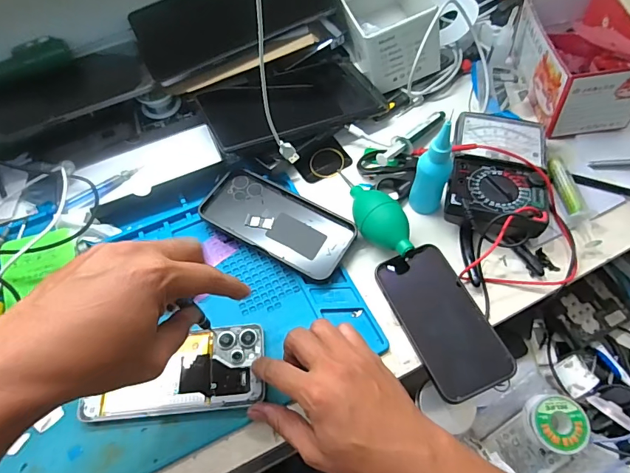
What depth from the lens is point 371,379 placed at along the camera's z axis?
32.0 centimetres

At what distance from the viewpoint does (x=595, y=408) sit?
16.41 inches

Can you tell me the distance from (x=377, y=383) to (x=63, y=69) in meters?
0.607

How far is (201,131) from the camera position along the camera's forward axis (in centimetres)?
55.0

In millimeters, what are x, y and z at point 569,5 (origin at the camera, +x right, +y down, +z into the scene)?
(340, -309, 553)

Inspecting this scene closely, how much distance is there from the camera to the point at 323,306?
1.370 feet

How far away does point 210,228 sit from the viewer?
475mm

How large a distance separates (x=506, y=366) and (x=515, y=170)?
212mm

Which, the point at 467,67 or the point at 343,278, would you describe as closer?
the point at 343,278

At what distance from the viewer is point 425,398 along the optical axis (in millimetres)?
412

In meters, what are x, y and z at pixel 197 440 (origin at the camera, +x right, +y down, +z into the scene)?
(-0.103, 0.179, 0.363)

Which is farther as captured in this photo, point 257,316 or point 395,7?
point 395,7

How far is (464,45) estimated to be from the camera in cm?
60.9

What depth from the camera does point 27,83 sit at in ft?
1.874

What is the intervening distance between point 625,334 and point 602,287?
0.060 meters

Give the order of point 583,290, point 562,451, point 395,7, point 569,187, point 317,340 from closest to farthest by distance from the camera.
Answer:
point 317,340 < point 562,451 < point 569,187 < point 583,290 < point 395,7

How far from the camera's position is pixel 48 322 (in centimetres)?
22.5

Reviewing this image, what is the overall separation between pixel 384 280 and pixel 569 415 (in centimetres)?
22.6

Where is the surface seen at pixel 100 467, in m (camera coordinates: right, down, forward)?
(-0.184, 0.199, 0.354)

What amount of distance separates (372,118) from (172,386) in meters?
0.401

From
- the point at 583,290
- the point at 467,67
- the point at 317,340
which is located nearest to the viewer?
the point at 317,340

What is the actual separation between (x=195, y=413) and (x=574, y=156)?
1.720 ft

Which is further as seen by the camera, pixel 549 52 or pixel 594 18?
pixel 594 18
